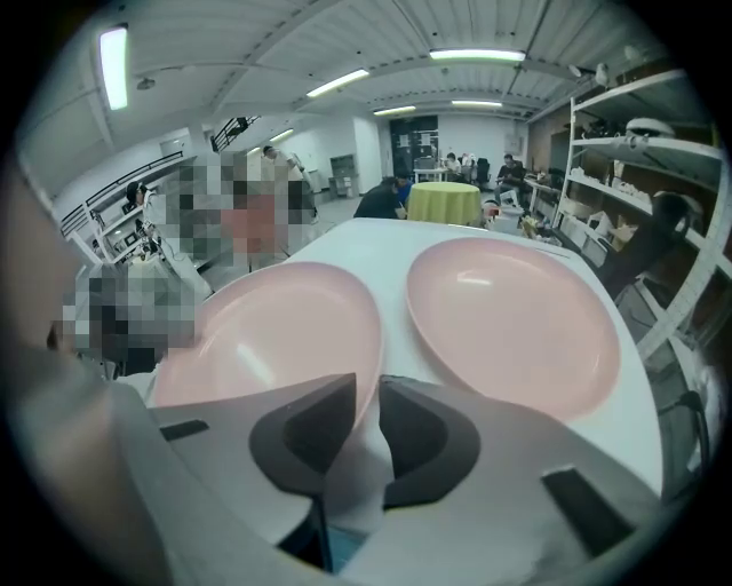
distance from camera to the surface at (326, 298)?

6.9 in.

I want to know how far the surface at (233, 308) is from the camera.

Roughly 6.8 in from the viewpoint.

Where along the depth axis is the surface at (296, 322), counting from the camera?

I'd estimate 6.2 in.

